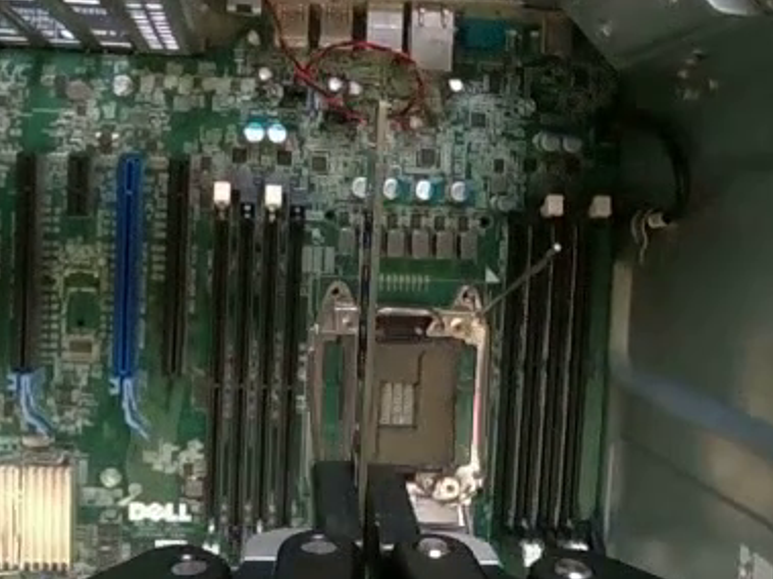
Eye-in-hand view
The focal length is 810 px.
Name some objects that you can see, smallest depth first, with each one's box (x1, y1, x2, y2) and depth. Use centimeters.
- black memory slot: [161, 157, 190, 377]; 32.5 cm
- black memory slot: [12, 151, 41, 371]; 32.5 cm
- black expansion slot: [65, 153, 94, 218]; 32.7 cm
- blue expansion slot: [112, 155, 145, 383]; 32.7 cm
- black memory slot: [253, 212, 281, 522]; 33.9 cm
- black memory slot: [206, 204, 233, 520]; 33.9 cm
- black memory slot: [226, 202, 255, 536]; 33.9 cm
- black memory slot: [271, 206, 306, 526]; 34.1 cm
- black memory slot: [563, 220, 606, 528]; 34.3 cm
- black memory slot: [545, 222, 581, 534]; 34.5 cm
- black memory slot: [526, 228, 557, 534]; 34.6 cm
- black memory slot: [498, 216, 530, 530]; 34.6 cm

